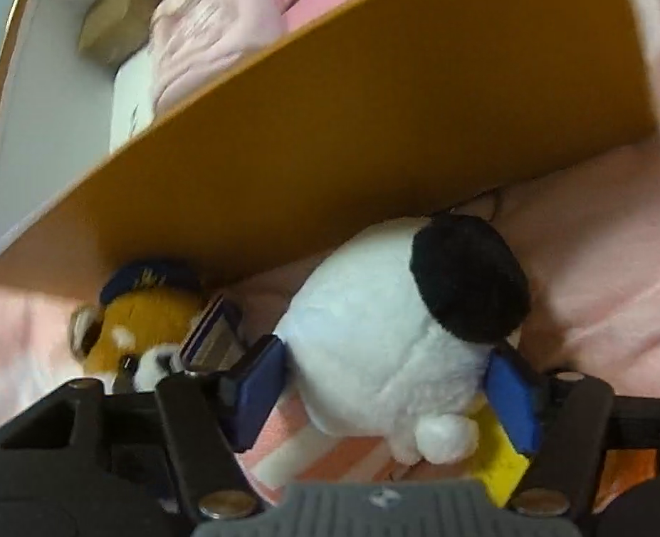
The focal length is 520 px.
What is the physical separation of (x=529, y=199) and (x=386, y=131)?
0.067m

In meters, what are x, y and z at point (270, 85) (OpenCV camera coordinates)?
(-0.014, -0.042, 0.119)

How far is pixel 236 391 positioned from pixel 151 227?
0.105 m

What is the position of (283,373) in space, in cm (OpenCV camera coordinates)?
(-1.3, 2.8, 14.1)

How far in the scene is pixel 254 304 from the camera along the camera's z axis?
24.4cm

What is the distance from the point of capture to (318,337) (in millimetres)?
140

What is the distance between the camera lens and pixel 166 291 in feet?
0.709

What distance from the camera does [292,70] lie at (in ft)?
0.376

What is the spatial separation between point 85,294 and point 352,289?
182 mm

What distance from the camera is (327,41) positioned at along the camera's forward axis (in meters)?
0.106

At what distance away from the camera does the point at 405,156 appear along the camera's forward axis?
160 mm

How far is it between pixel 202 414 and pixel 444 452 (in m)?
0.069

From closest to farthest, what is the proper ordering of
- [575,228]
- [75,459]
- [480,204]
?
[75,459] < [575,228] < [480,204]

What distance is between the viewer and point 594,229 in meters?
0.163

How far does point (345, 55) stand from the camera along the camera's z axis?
11.1cm

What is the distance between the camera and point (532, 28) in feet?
0.346

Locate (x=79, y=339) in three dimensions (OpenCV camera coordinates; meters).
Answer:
(-0.107, 0.031, 0.209)

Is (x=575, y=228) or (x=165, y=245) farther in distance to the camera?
(x=165, y=245)

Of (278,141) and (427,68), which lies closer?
(427,68)

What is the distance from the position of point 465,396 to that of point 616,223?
3.20 inches

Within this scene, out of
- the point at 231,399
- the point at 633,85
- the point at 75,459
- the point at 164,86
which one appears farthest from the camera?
the point at 164,86

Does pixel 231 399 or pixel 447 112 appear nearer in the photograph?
pixel 231 399

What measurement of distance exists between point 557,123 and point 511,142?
0.016 metres
